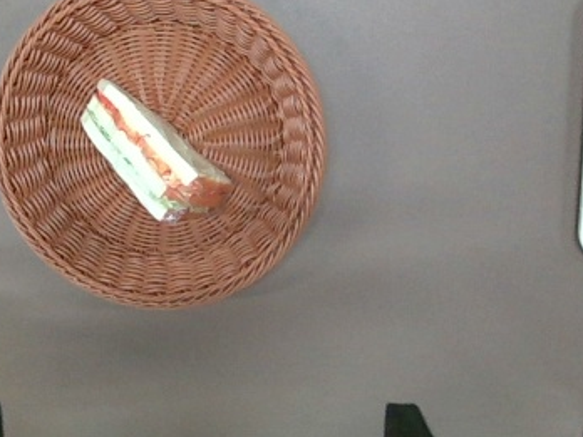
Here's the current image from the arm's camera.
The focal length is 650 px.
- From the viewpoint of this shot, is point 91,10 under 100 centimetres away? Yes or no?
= yes
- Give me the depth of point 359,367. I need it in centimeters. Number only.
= 67.7
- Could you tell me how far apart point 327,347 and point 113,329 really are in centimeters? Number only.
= 21.9
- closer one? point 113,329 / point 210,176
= point 210,176
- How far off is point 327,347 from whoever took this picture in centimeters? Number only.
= 67.0
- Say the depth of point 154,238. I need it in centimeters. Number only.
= 62.1
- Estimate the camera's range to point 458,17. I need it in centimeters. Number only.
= 60.1
